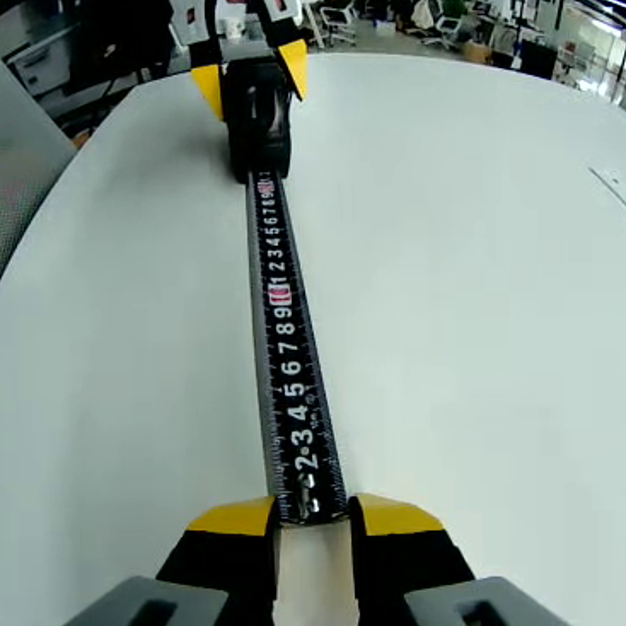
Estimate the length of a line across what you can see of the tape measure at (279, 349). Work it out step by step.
Real span ≈ 2.4 cm
Edge pixels: (257, 354), (314, 343)
Span in the image = sqrt((314 - 257)^2 + (354 - 343)^2) = 58 px
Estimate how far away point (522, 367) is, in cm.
15.9
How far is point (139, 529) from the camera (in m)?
0.121
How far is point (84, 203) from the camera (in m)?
0.259
